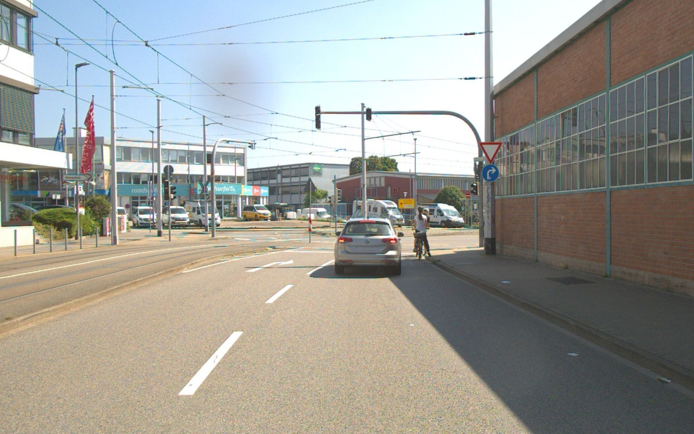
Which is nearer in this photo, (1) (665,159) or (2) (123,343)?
(2) (123,343)

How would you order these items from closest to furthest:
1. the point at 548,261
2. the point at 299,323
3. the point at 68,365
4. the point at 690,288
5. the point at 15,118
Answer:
1. the point at 68,365
2. the point at 299,323
3. the point at 690,288
4. the point at 548,261
5. the point at 15,118

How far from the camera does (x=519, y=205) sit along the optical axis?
2046 cm

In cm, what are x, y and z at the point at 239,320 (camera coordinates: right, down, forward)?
(-159, 145, 958)

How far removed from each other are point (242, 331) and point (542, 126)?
40.7ft

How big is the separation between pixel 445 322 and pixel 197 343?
11.9 feet

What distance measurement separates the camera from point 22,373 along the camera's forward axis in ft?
21.0

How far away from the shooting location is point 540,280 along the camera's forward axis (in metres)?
13.8

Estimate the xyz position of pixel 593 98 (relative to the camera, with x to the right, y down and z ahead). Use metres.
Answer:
(5.54, -2.53, 14.53)

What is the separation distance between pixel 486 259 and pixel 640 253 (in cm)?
835

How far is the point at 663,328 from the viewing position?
8253 mm

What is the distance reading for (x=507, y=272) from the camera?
53.3 ft

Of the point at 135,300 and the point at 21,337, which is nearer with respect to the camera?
the point at 21,337

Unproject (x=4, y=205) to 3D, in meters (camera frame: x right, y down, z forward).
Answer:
(-16.39, -0.53, 31.06)

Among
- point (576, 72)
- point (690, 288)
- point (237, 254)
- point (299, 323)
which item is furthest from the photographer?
point (237, 254)

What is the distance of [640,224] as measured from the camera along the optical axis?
40.6 feet

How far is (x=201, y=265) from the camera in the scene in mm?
20786

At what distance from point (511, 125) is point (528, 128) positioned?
202 cm

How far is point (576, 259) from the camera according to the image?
15696 mm

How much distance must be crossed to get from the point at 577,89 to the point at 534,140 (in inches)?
127

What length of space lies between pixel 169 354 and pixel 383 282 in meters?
8.47

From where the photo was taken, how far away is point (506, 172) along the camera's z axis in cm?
2203
